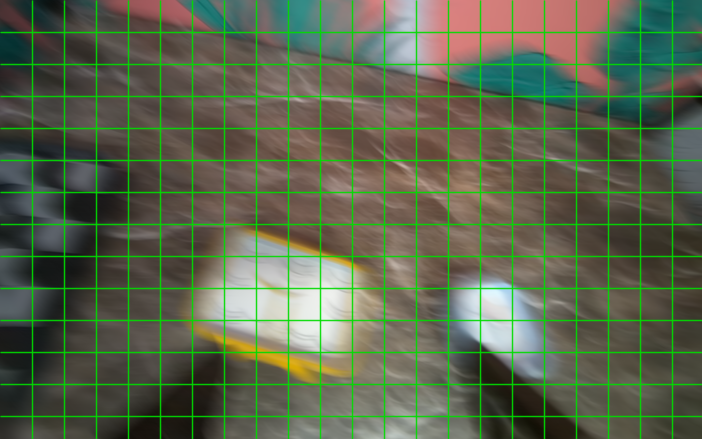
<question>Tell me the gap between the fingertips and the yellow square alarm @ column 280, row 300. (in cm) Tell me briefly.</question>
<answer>The yellow square alarm @ column 280, row 300 lies roughly 15.9 cm from the fingertips.</answer>
